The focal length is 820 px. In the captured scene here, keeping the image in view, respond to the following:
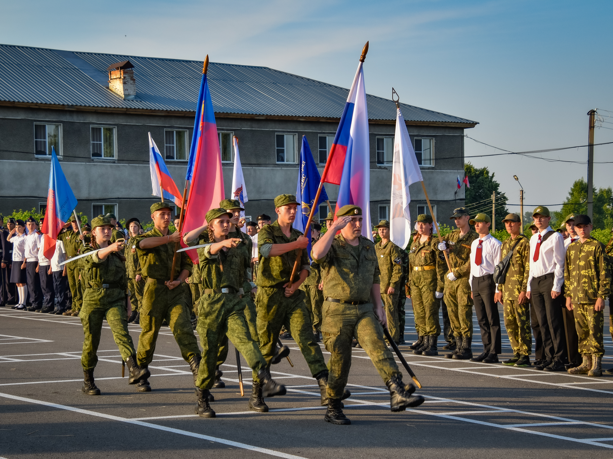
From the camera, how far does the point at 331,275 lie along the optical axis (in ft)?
25.7

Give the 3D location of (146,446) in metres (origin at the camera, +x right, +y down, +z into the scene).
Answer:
(-1.30, 1.76, 6.66)

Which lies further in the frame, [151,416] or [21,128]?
[21,128]

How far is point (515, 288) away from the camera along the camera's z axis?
11.8 m

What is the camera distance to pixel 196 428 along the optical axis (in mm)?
7380

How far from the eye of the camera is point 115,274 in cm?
951

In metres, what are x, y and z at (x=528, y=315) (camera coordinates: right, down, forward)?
(3.14, 1.22, 11.70)

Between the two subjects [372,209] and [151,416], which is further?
[372,209]

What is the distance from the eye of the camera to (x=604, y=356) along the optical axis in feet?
41.9

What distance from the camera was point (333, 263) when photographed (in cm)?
785

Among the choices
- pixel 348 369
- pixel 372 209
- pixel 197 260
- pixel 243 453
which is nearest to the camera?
pixel 243 453

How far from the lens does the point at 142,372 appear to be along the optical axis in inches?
366

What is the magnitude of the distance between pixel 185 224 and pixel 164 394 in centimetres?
194

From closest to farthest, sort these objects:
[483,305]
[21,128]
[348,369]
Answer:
[348,369] → [483,305] → [21,128]

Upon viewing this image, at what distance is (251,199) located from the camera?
39152mm

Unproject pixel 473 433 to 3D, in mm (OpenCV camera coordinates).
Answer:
(1473, 1803, 7270)

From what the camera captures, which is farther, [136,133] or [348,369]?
[136,133]

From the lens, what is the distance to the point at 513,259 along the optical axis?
38.9 ft

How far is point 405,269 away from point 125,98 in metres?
25.4

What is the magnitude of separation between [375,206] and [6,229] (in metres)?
23.7

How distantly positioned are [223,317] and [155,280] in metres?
1.75

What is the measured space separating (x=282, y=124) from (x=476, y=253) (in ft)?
91.7

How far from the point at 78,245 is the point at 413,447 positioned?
12209mm
